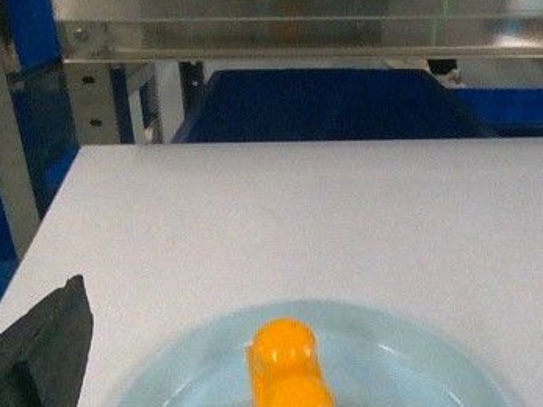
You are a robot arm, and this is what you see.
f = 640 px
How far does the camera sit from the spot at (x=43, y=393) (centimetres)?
8.8 cm
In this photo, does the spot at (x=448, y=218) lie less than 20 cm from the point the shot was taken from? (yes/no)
No
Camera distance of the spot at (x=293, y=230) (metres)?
0.428 m
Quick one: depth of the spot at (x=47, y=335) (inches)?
3.5 in
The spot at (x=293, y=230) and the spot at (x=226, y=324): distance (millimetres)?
117 mm
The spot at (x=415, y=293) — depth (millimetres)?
372 mm
